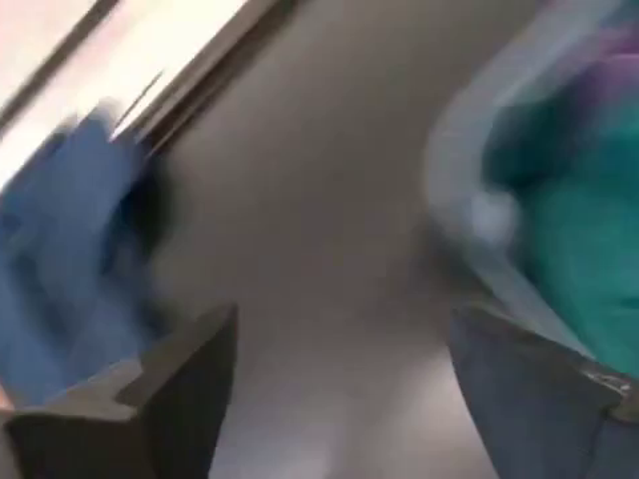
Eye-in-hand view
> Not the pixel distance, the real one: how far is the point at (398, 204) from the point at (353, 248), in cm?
4.5
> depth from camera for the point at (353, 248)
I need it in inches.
12.5
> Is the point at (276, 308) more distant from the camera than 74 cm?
no
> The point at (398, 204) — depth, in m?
0.312
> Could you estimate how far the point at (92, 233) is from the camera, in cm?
31.1
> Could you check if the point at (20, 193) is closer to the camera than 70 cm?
yes
